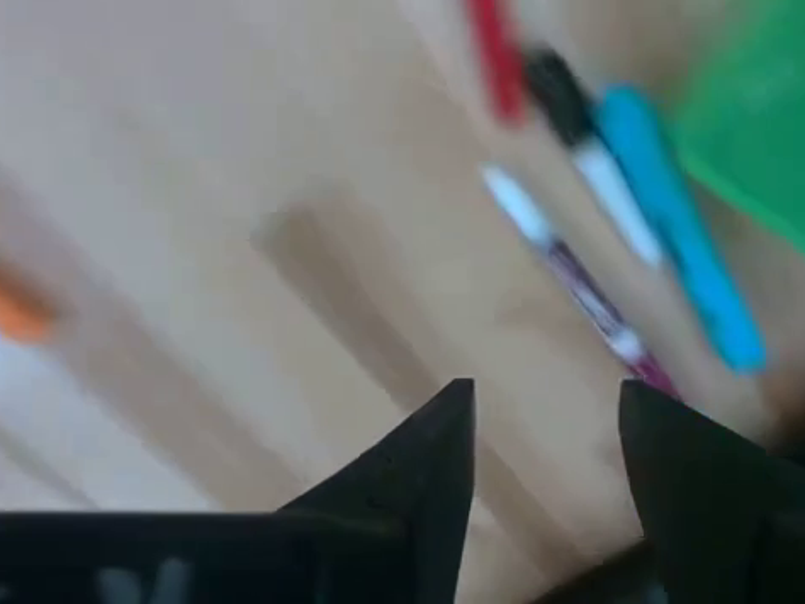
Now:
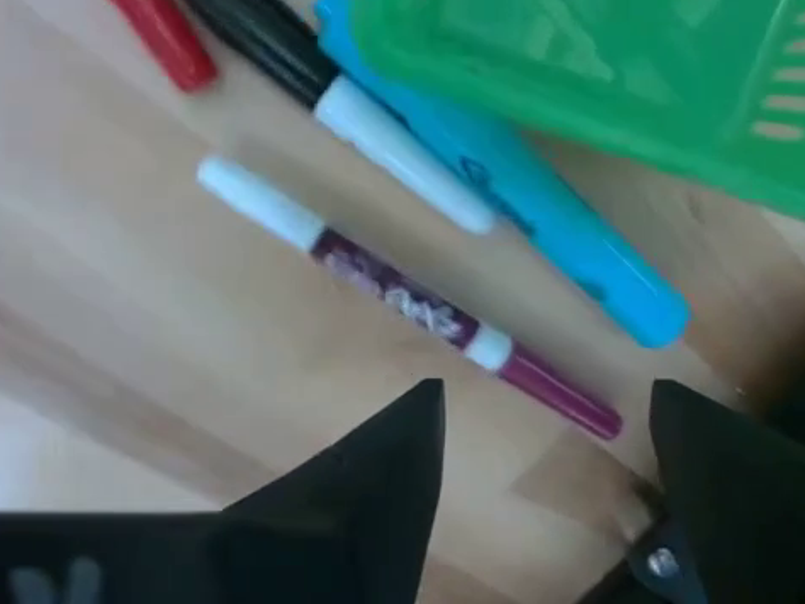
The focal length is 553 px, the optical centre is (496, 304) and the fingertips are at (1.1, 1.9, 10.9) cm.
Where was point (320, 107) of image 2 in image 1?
[581, 158]
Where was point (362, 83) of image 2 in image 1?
[620, 157]
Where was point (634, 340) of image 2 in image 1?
[724, 362]
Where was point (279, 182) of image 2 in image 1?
[532, 196]
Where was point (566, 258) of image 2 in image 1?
[700, 295]
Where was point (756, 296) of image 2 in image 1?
out of view
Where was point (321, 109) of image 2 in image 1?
[583, 161]
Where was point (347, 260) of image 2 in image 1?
[562, 260]
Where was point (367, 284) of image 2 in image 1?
[569, 279]
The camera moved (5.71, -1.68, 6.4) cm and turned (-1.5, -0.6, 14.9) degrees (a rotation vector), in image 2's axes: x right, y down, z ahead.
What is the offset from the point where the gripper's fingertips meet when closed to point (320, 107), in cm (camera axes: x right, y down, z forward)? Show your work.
Same point in image 1: (581, 158)
Lens distortion: small
Without the rotation = (581, 158) rotated by (1.5, 0.6, -14.9) degrees = (545, 124)
Shift in x = 545 − 320 = 225 px
Pixels from centre = 545 − 496 = 49 px
Depth = (focal length × move right − pixels from centre × move ahead) / shift = (553 × 5.71 − 49 × 6.4) / 225 = (3157.63 − 313.6) / 225 = 2844.03 / 225 = 12.6 cm
Right of the camera = (x − centre x) × depth / focal length = (320 − 496) × 12.6 / 553 = -4.0 cm
Down from the camera = (y − centre y) × depth / focal length = (107 − 304) × 12.6 / 553 = -4.5 cm
Offset = (right, down, depth) − fingertips = (-4.0, -4.5, 12.6) − (1.1, 1.9, 10.9) = (-5.1, -6.4, 1.7) cm
Is that point where the fingertips would close? no
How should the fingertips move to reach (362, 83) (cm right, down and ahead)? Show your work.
Same point in image 1: (620, 157)
Lens distortion: small
Without the rotation = (620, 157) rotated by (1.5, 0.6, -14.9) degrees = (583, 113)
Shift in x = 583 − 362 = 221 px
Pixels from centre = 583 − 496 = 87 px
Depth = (focal length × move right − pixels from centre × move ahead) / shift = (553 × 5.71 − 87 × 6.4) / 221 = (3157.63 − 556.8) / 221 = 2600.83 / 221 = 11.8 cm
Right of the camera = (x − centre x) × depth / focal length = (362 − 496) × 11.8 / 553 = -2.9 cm
Down from the camera = (y − centre y) × depth / focal length = (83 − 304) × 11.8 / 553 = -4.7 cm
Offset = (right, down, depth) − fingertips = (-2.9, -4.7, 11.8) − (1.1, 1.9, 10.9) = (-4.0, -6.6, 0.9) cm
Is that point where the fingertips would close? no
